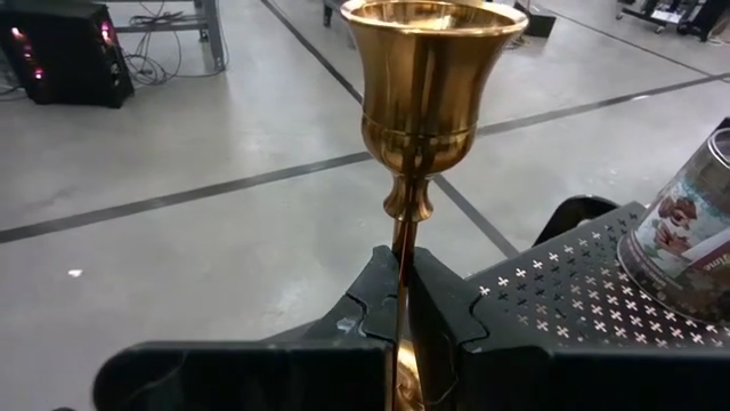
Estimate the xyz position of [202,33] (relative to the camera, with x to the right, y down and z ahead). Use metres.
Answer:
(-1.280, -1.352, 2.834)

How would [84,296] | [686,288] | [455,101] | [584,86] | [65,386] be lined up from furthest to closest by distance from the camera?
[584,86] > [84,296] > [65,386] > [686,288] > [455,101]

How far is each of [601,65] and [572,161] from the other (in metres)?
2.018

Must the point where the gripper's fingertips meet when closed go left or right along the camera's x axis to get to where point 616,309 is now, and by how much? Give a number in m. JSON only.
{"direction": "right", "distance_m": 0.143}

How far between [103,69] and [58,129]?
40.9 cm

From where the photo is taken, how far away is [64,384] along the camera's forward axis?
1.073 metres

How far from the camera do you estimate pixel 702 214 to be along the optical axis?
201 mm

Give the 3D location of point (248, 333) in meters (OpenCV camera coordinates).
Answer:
(-0.409, 0.428, 1.256)

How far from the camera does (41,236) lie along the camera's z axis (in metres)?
1.455

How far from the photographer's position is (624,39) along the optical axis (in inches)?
166.88

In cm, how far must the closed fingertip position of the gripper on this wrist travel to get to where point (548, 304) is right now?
15.4

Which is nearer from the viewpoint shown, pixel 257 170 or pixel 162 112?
pixel 257 170

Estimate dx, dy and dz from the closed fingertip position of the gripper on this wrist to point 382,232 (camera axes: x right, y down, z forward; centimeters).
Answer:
(5.8, 9.0, 159.6)

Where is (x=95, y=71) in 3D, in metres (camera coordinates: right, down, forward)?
(-1.530, -0.769, 2.050)

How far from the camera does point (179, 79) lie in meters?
2.572

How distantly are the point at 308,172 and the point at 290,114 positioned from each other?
62.6cm

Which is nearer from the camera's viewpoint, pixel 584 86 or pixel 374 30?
pixel 374 30

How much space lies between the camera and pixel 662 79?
3501 mm

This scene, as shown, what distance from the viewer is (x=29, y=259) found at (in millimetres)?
1372

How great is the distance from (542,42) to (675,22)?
1.749 m

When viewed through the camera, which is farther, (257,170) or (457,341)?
(257,170)

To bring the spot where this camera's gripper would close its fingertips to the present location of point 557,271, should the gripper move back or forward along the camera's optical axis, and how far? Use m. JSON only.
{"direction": "forward", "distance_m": 0.133}

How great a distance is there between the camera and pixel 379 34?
75 millimetres

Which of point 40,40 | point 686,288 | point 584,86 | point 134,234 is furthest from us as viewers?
point 584,86

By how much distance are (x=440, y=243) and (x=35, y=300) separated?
5.054 ft

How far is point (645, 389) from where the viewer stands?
1.43 inches

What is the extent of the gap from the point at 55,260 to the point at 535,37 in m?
4.458
